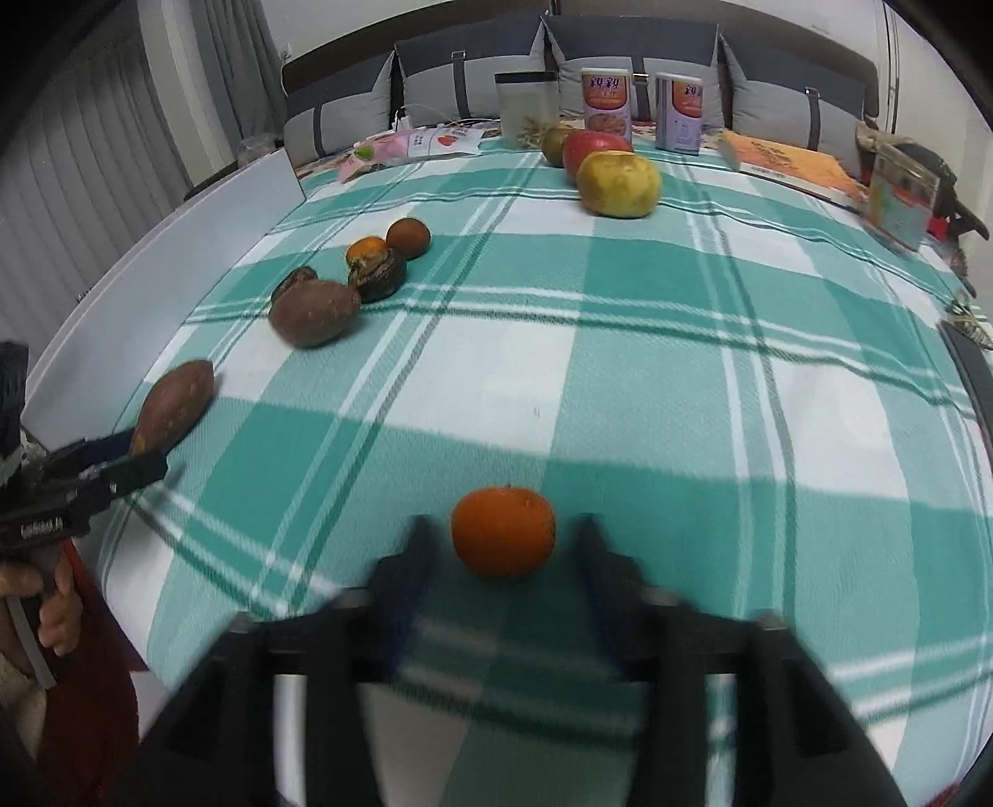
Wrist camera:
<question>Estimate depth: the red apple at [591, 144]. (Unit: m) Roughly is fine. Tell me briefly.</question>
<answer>Depth: 0.26 meters.</answer>
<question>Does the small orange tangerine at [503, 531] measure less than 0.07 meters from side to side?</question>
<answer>yes</answer>
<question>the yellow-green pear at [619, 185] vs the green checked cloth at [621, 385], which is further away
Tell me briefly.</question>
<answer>The yellow-green pear, it's more distant.</answer>
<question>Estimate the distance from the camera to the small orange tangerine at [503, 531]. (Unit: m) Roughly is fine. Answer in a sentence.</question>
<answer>The camera is 0.10 meters from the small orange tangerine at [503, 531].</answer>
